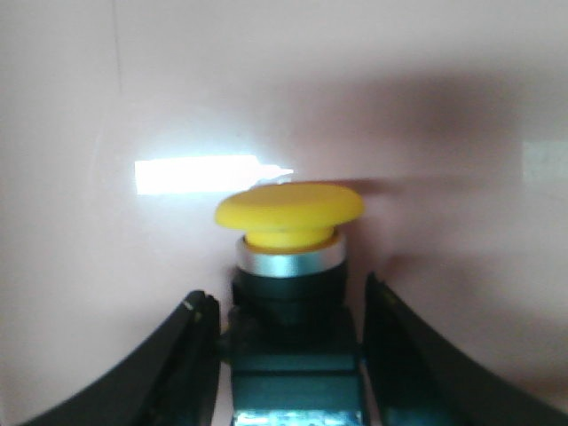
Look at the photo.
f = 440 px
The spot at pixel [457, 302] and the button seen at [290, 257]: distance? A rough figure will do. Tell me briefly. Answer: 6 centimetres
closer to camera: the spot at pixel [457, 302] or the button seen at [290, 257]? Answer in a sentence. Answer: The button seen at [290, 257] is closer to the camera.
the depth at the spot at pixel [352, 140]? A rough figure will do. Answer in a sentence. Answer: That's 13 centimetres.
